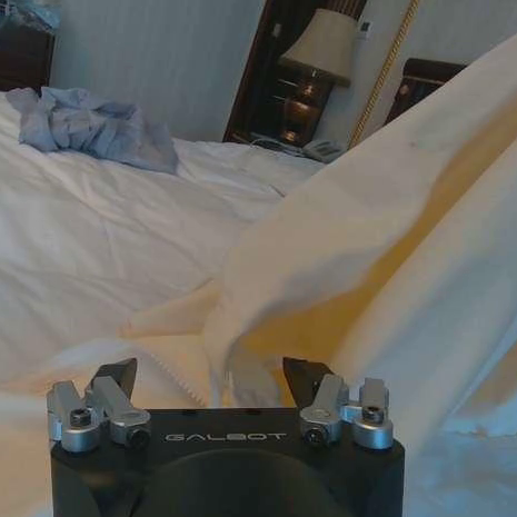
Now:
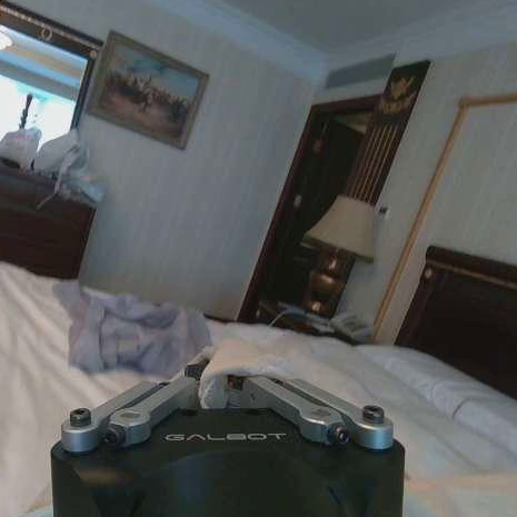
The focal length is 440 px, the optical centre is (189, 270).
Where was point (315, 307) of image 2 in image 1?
[289, 137]
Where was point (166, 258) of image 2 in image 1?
[138, 100]
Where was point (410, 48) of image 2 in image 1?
out of view
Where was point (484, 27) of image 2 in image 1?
out of view
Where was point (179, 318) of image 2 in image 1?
[136, 113]
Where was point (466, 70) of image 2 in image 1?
out of view
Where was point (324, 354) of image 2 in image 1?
[288, 161]
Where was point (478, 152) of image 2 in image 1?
out of view
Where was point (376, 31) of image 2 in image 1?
out of view
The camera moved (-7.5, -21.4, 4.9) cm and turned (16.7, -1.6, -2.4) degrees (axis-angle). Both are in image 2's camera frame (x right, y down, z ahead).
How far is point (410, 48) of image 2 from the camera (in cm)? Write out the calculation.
In image 1: out of view, so can't triangulate
Estimated depth ≈ 282.6 cm
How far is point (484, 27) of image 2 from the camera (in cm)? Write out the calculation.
In image 1: out of view, so can't triangulate
Estimated depth ≈ 236.4 cm
